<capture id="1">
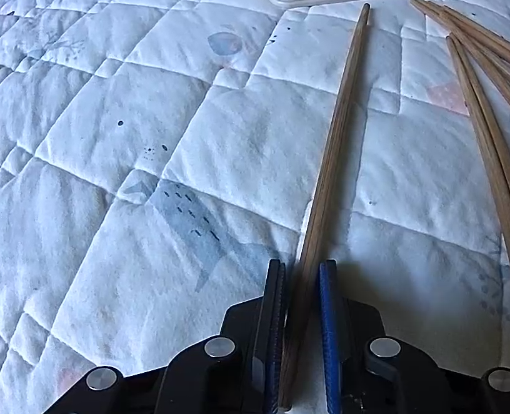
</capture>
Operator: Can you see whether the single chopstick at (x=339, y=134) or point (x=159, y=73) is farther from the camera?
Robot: point (x=159, y=73)
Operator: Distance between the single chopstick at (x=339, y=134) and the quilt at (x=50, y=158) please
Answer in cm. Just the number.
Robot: 13.9
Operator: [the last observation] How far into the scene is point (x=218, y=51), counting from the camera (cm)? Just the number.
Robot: 20.6
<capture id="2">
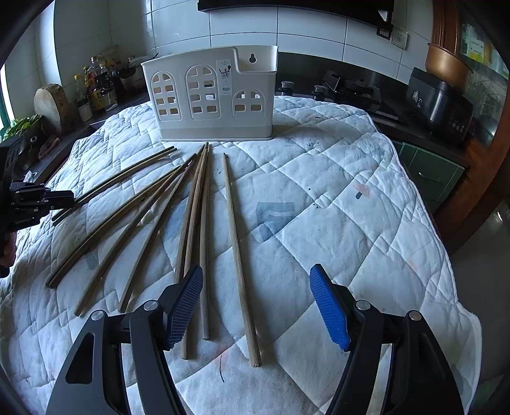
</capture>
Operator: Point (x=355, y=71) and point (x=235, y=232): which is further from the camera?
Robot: point (x=355, y=71)
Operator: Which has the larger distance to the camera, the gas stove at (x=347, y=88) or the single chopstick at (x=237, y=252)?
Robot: gas stove
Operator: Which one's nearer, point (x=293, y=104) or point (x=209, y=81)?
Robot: point (x=209, y=81)
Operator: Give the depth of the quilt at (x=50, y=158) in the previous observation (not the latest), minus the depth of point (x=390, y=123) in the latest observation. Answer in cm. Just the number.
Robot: -27.6
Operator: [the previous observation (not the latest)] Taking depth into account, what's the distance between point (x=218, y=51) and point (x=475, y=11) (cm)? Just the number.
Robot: 20.5
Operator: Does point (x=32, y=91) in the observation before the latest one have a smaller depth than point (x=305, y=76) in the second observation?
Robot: Yes
